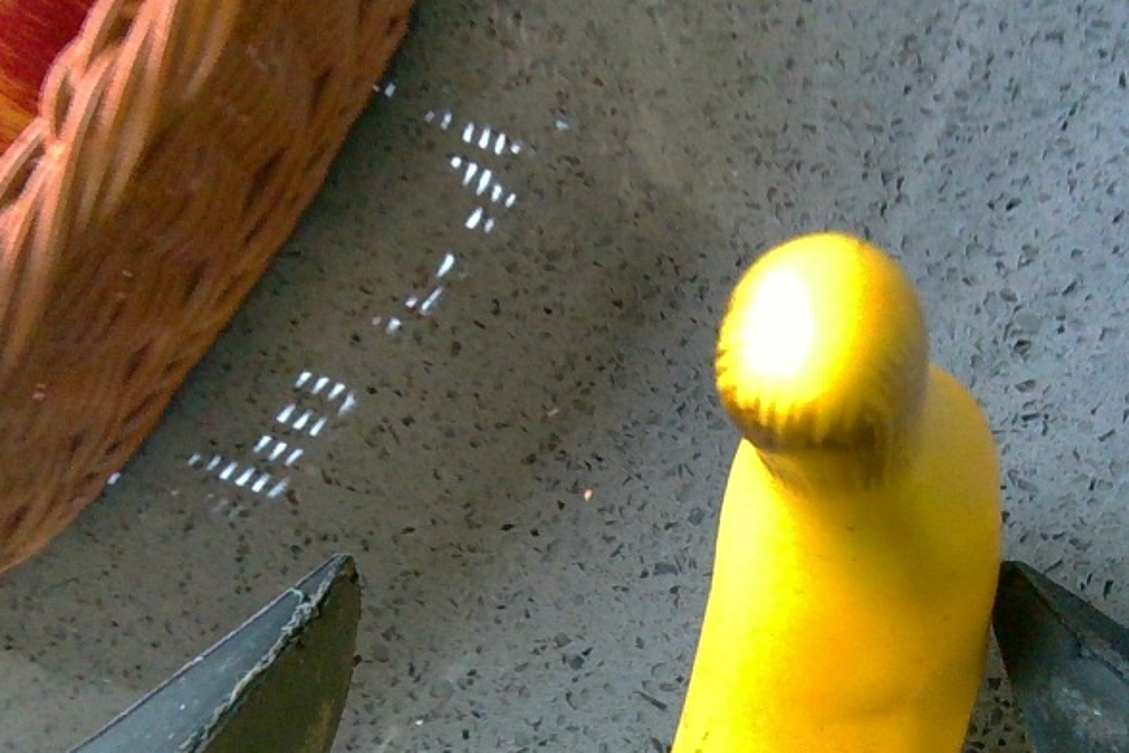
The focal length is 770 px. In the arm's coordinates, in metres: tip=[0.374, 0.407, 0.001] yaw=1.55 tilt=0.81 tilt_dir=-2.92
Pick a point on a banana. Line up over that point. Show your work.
Banana: at (845, 594)
Spot straight below the gripper: (713, 591)
Error right in the picture ≈ 0.021 m
Error up in the picture ≈ -0.002 m
Picture right, in the arm's axes = (cos(yaw), sin(yaw)) = (cos(1.55), sin(1.55)) = (0.021, 1.000)
Picture up, in the arm's axes = (-sin(yaw), cos(yaw)) = (-1.000, 0.021)
Move = error right · picture right + error up · picture up = 0.021 · (0.021, 1.000) + (-0.002) · (-1.000, 0.021) = (0.002, 0.021) m
Target = tip + move = (0.374, 0.407) + (0.002, 0.021) = (0.376, 0.428) m
Distance to move = √(0.002² + 0.021²) = 0.021 m
Lined up already (within 0.02 m)? 0.021 ≥ 0.02, so no
